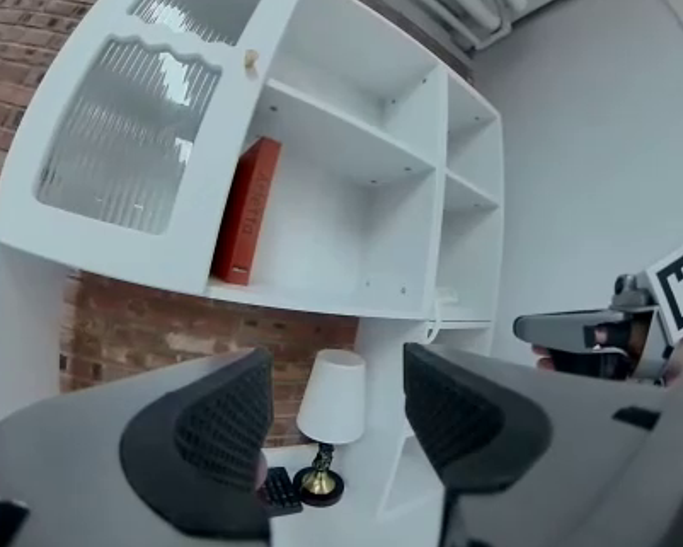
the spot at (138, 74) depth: 9 inches
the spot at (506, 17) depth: 28 inches
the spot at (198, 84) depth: 10 inches
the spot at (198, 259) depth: 11 inches
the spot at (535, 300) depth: 33 inches
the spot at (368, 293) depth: 26 inches
